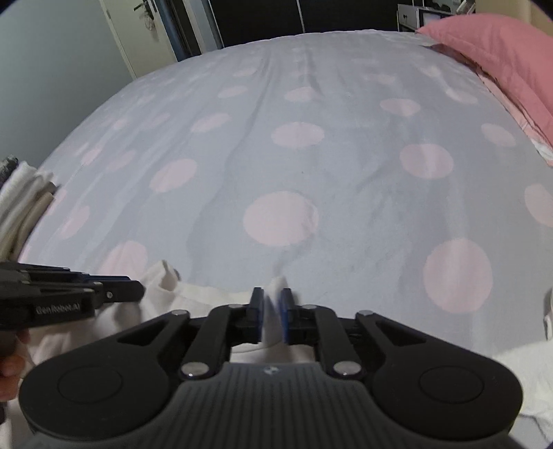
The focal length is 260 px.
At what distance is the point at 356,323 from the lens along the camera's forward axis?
0.087 meters

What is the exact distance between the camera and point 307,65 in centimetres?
55.0

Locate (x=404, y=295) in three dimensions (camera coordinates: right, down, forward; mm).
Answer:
(101, 48, 178)

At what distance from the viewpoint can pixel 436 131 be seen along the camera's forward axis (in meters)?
0.297

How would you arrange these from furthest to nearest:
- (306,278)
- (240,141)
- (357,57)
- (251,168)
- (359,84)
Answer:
(357,57) > (359,84) > (240,141) > (251,168) > (306,278)

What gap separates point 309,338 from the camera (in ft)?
0.299

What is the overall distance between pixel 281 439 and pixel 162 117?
0.623 m

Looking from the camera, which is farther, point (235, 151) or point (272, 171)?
point (235, 151)

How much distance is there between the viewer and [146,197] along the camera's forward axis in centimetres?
32.5

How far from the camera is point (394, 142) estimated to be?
0.295 metres

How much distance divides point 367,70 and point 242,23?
5.863 feet

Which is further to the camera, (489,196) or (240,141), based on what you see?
(240,141)

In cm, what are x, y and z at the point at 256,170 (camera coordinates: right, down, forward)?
(-2.0, -7.6, 30.8)

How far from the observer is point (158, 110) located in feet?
1.837

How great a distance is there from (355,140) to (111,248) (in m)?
0.339

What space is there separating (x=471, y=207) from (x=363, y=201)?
12.2 cm

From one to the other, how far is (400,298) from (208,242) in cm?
18.2

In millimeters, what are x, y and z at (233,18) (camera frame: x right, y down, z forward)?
(-326, -1751, 1549)

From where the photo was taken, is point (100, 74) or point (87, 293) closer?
point (87, 293)

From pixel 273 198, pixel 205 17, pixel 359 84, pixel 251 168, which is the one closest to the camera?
pixel 273 198

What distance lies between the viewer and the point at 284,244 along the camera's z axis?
0.232 meters

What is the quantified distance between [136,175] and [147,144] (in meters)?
0.104

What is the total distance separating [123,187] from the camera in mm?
358
